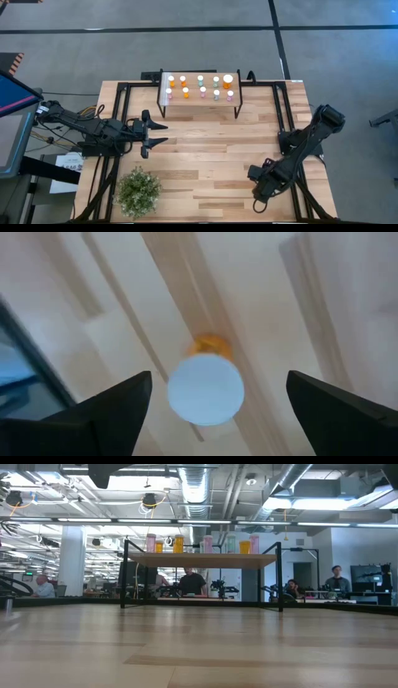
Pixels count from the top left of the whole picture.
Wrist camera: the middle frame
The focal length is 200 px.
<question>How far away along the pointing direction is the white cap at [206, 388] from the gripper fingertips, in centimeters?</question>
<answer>0.8 cm.</answer>
